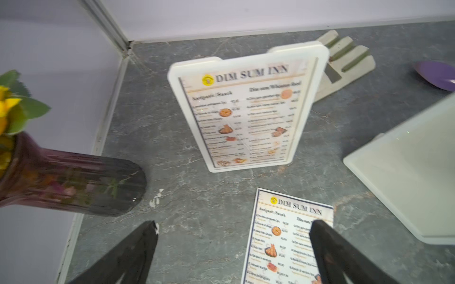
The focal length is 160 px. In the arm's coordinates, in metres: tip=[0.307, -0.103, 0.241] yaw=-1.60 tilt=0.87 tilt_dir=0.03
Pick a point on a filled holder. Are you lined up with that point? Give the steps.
Filled holder: at (246, 110)
Going straight down, the gripper lands at: (238, 217)
Gap right in the picture ≈ 0.017 m
Gap up in the picture ≈ 0.126 m
Picture right, in the arm's axes = (cos(yaw), sin(yaw)) = (cos(-1.60), sin(-1.60)) = (-0.029, -1.000)
Picture up, in the arm's axes = (-sin(yaw), cos(yaw)) = (1.000, -0.029)
Move = gap right * picture right + gap up * picture up = 0.017 * (-0.029, -1.000) + 0.126 * (1.000, -0.029) = (0.126, -0.021) m
Target = tip + move = (0.307, -0.103) + (0.126, -0.021) = (0.433, -0.124) m
Distance to move = sqrt(0.126^2 + (-0.021)^2) = 0.128 m
Lined up (within 0.02 m)? 0.128 >= 0.02, so no
